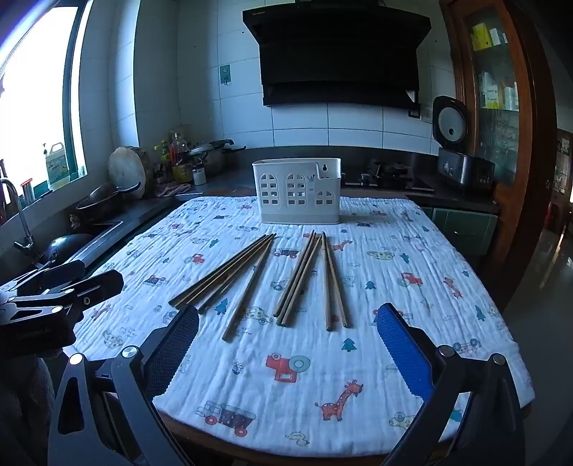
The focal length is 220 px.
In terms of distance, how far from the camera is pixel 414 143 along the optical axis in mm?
1082

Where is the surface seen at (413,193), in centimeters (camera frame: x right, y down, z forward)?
(51.9, -20.4, 77.2)

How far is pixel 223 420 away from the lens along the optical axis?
152 mm

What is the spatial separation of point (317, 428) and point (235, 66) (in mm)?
1584

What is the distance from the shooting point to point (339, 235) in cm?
45.4

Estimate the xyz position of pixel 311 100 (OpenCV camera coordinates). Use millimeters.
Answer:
(142, -801, 1036)

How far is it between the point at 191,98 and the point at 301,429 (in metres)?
1.67

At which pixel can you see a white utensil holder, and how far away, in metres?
[297,191], 0.476 metres

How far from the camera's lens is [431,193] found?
2.543 ft

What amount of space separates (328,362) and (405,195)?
69.6 cm

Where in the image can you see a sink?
(104,229)

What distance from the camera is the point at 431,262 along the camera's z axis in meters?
0.34

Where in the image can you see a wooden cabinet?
[501, 108]

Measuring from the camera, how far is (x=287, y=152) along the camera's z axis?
1251 mm

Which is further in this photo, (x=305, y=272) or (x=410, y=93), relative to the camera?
(x=410, y=93)

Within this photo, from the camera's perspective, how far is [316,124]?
1.16m

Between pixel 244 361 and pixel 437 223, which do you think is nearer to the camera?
pixel 244 361

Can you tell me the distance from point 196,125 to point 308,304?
4.813ft

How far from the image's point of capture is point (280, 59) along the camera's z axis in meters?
0.90

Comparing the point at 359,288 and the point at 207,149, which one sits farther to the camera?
the point at 207,149
